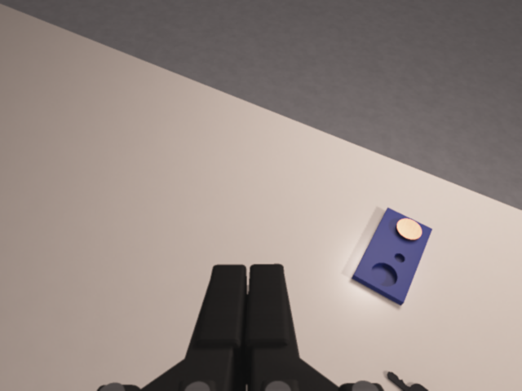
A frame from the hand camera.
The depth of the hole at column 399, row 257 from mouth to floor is 0.3 in.
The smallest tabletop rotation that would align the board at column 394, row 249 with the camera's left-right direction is 58 deg.
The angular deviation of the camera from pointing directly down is 39 deg.
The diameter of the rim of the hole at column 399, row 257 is 0.5 in.
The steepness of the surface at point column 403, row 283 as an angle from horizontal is 0 deg.
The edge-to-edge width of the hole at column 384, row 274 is 1.3 in.
